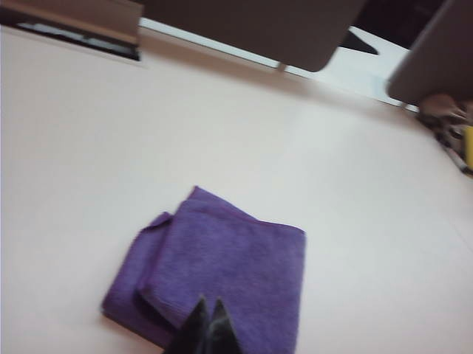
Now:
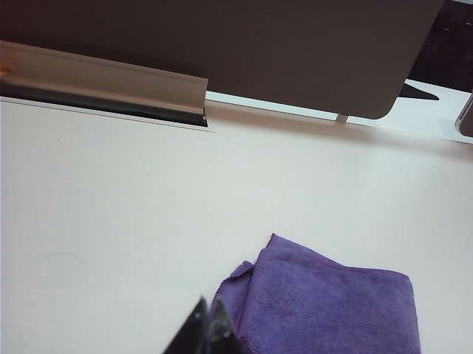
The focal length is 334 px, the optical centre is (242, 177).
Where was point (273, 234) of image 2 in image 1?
[196, 187]
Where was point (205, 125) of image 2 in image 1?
[137, 58]
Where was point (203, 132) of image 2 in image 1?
[133, 66]
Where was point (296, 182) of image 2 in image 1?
[225, 133]
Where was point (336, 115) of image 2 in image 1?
[275, 62]
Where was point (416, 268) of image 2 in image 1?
[314, 221]
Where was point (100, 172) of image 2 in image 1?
[16, 107]
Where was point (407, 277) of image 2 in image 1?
[304, 232]
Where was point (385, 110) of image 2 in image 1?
[322, 63]
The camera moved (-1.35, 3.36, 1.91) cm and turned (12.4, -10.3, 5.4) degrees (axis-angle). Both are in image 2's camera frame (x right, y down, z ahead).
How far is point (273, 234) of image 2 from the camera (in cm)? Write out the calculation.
Same point in image 1: (196, 187)
Lens distortion: small
With the camera's turn undone = (196, 187) rotated by (-12.4, 10.3, -5.4) degrees = (261, 262)
Shift in y = 262 - 234 = 28 px
Pixels from centre = 262 - 177 = 85 px
Depth = (focal length * move down - pixels from centre * move ahead) / shift = (334 * 3.36 - 85 * 1.91) / 28 = (1122.24 - 162.35) / 28 = 959.89 / 28 = 34.3 cm
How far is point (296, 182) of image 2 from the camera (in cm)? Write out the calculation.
Same point in image 1: (225, 133)
Lens distortion: small
With the camera's turn undone = (225, 133) rotated by (-12.4, 10.3, -5.4) degrees = (285, 205)
Shift in y = 205 - 182 = 23 px
Pixels from centre = 205 - 177 = 28 px
Depth = (focal length * move down - pixels from centre * move ahead) / shift = (334 * 3.36 - 28 * 1.91) / 23 = (1122.24 - 53.48) / 23 = 1068.76 / 23 = 46.5 cm
